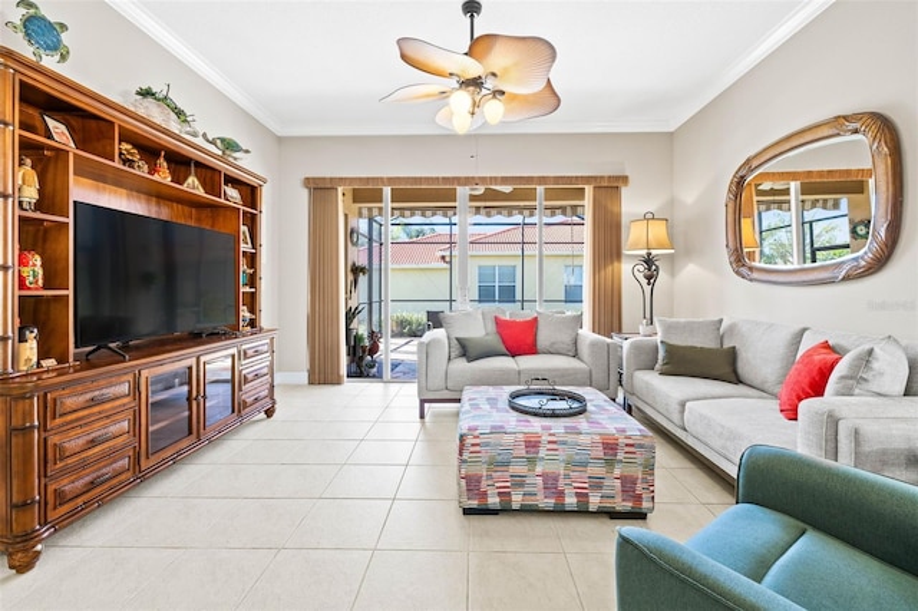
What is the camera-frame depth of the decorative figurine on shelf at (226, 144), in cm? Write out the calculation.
Opposite edges: (202, 132), (241, 158)
Real span across the line of sight ≈ 37.3 cm
Span in the image = √((241 - 202)² + (158 - 132)²) = 47 px
Focal length ≈ 440 px
Distance = focal length × real span / span in the image = 440 × 37.3 / 47 = 349.2 cm
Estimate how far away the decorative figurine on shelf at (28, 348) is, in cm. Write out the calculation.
Opposite edges: (27, 325), (27, 371)
Real span across the line of sight ≈ 19.6 cm
Span in the image = 371 - 325 = 46 px
Distance = focal length × real span / span in the image = 440 × 19.6 / 46 = 187.5 cm
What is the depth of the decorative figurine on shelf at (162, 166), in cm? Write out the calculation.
Opposite edges: (161, 150), (170, 182)
Real span across the line of sight ≈ 20.7 cm
Span in the image = √((170 - 161)² + (182 - 150)²) = 33 px
Distance = focal length × real span / span in the image = 440 × 20.7 / 33 = 276.0 cm
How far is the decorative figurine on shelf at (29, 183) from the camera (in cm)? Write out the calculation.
Opposite edges: (28, 157), (28, 211)
Real span across the line of sight ≈ 23.3 cm
Span in the image = 211 - 157 = 54 px
Distance = focal length × real span / span in the image = 440 × 23.3 / 54 = 189.9 cm
